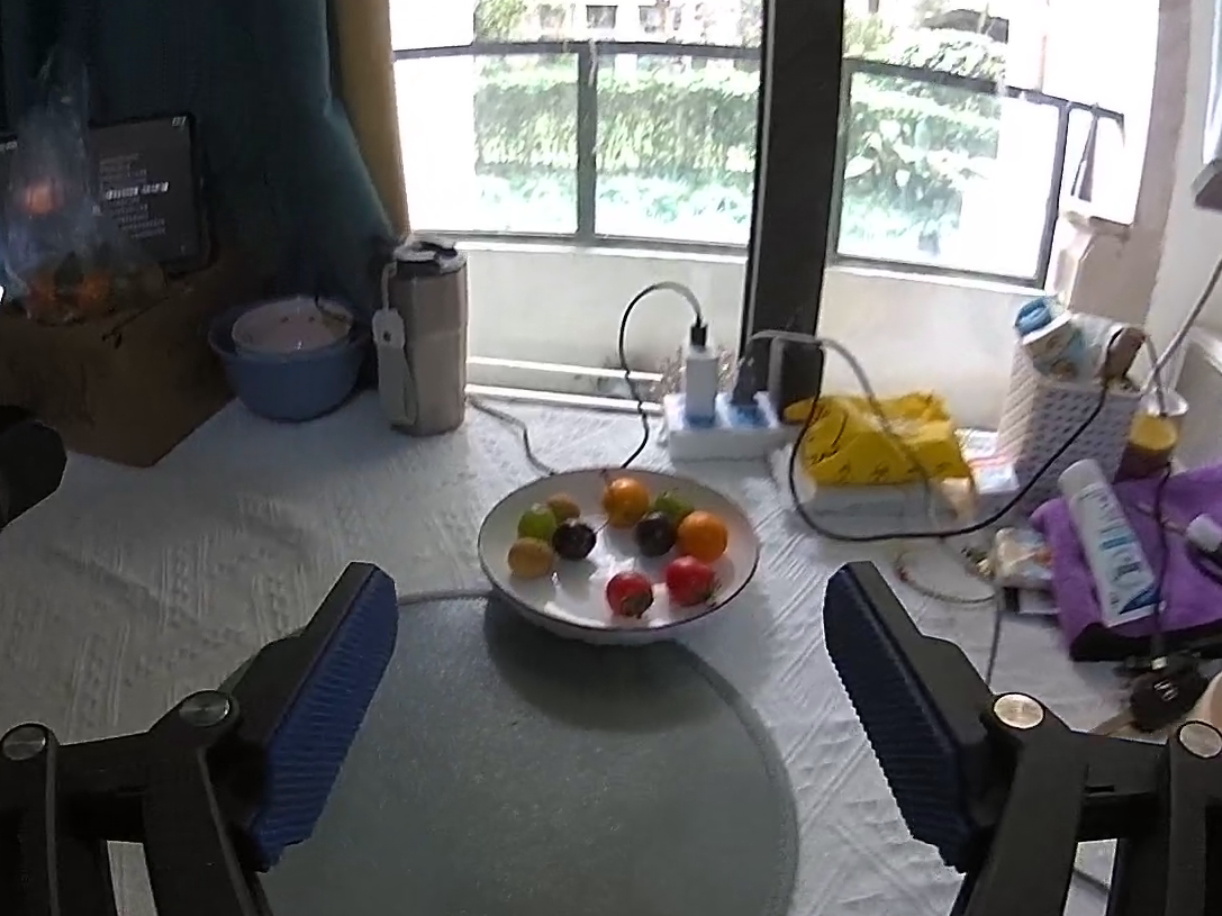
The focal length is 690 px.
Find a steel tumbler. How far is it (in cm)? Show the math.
Pixel: (426, 335)
Edge pixels: (372, 336), (467, 336)
Size in pixels = 467 - 372 = 95 px
Physical size ~ 8.2 cm
Depth = focal length * physical size / size in pixels = 690 * 8.2 / 95 = 59.6 cm
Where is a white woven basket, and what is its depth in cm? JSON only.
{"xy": [1069, 411], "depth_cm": 44.1}
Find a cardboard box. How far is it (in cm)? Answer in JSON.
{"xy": [101, 369], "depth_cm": 46.9}
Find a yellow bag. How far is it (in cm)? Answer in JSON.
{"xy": [888, 442], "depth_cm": 48.4}
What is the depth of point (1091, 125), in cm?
171.9
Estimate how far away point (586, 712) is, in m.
0.340
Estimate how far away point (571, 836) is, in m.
0.269
